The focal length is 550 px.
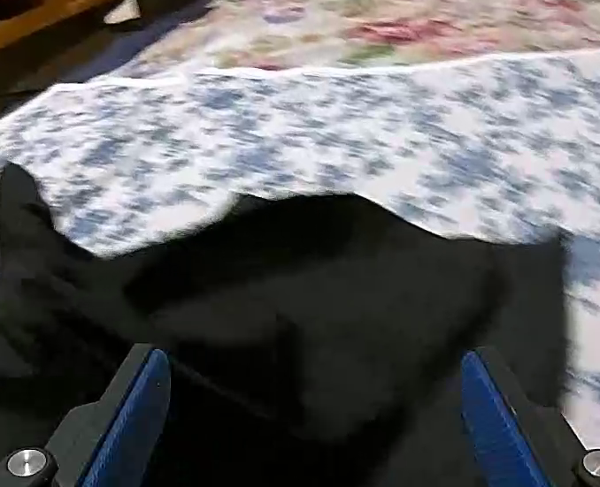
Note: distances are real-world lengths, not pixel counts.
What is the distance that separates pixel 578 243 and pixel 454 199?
101mm

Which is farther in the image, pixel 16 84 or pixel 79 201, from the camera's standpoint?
pixel 16 84

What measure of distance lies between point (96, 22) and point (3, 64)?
0.443 m

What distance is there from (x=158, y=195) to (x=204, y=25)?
33.07 inches

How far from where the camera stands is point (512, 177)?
1.290 ft

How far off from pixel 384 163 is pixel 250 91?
0.918 feet

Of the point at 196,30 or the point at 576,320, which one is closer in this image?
the point at 576,320

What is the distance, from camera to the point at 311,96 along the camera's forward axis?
0.616 meters

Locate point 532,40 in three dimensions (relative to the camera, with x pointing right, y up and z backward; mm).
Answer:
(328, 285, -677)

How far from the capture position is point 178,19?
1.302 metres

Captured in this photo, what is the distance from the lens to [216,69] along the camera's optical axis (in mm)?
775

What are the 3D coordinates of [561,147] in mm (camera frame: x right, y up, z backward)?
(222, 80, -417)

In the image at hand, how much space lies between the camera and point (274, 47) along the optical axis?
2.780 feet

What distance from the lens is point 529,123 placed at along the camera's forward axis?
1.526ft

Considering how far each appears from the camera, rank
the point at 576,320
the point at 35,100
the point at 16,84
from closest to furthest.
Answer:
the point at 576,320 < the point at 35,100 < the point at 16,84

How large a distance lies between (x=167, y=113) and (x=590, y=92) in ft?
1.596

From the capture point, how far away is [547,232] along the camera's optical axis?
1.071ft

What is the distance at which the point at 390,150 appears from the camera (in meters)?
0.468

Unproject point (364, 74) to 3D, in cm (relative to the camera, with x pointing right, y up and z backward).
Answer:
(8.0, 21.2, -65.4)

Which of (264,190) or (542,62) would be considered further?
(542,62)

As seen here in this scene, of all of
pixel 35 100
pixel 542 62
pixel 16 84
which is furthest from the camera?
pixel 16 84

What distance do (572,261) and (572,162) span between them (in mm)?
133

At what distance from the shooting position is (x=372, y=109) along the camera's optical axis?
1.818 feet
